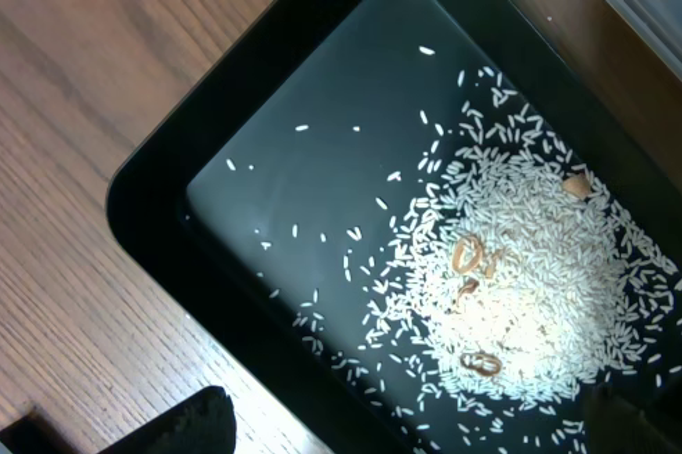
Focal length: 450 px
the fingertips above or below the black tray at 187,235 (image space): below
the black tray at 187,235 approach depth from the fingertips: 13.7 cm
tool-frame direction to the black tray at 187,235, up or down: down
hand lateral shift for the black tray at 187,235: 11.1 cm to the left
